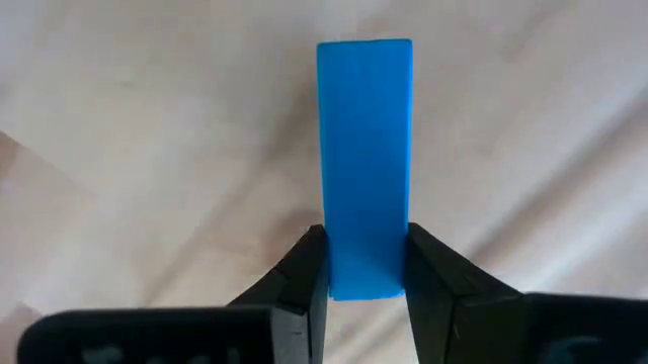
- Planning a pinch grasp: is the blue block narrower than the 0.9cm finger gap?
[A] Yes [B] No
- B
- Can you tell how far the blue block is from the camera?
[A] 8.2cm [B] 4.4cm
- A
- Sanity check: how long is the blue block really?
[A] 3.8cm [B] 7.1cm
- B
